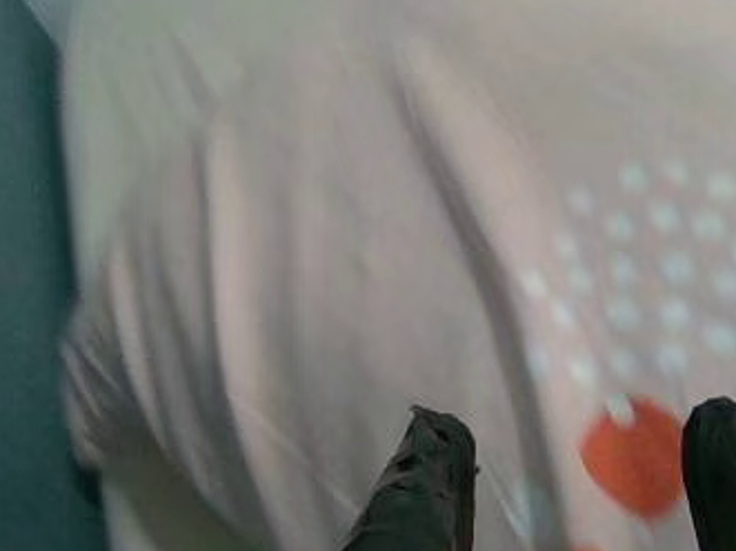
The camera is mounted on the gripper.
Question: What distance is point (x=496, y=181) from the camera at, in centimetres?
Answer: The depth is 22.3 centimetres.

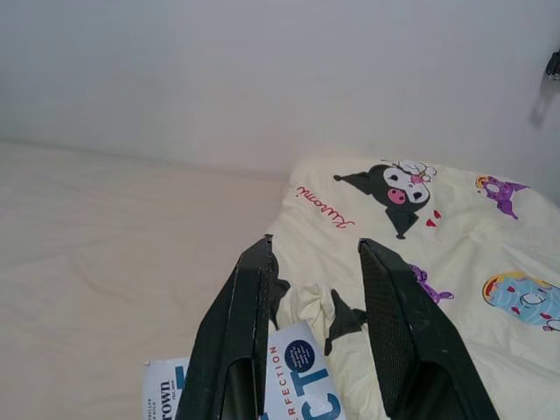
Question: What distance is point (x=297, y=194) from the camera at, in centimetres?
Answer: The depth is 78.7 centimetres.

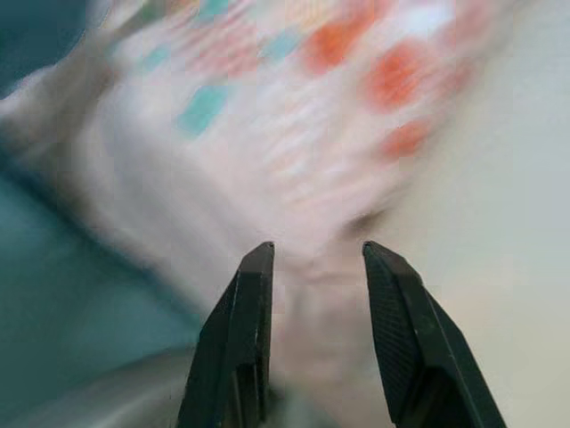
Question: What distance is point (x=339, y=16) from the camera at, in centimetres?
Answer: The depth is 23.0 centimetres.

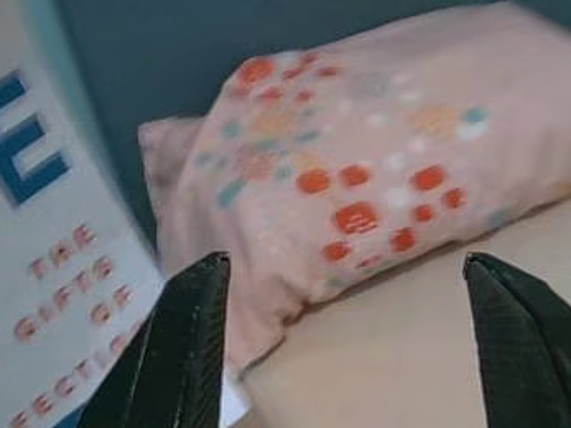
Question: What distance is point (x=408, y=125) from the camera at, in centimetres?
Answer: The depth is 74.7 centimetres.

